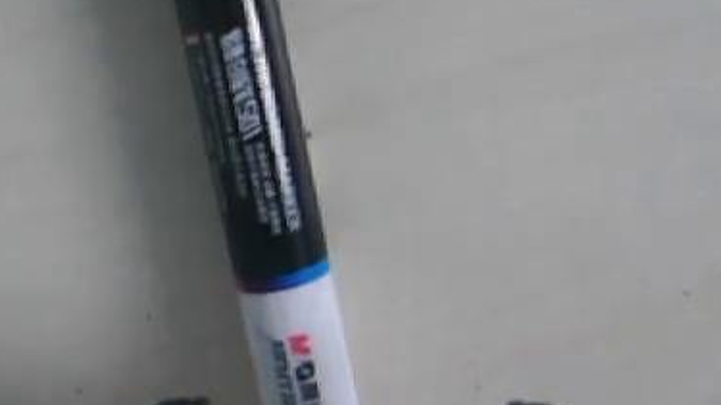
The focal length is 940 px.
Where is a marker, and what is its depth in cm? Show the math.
Location: (262, 187)
Opposite edges: (227, 244), (321, 223)
Size in the image = sqrt((321 - 227)**2 + (244 - 223)**2) = 96 px
Physical size ~ 1.4 cm
Distance = focal length * physical size / size in the image = 940 * 1.4 / 96 = 13.7 cm
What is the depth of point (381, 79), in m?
0.144
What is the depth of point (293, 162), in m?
0.133
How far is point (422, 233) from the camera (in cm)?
15.0
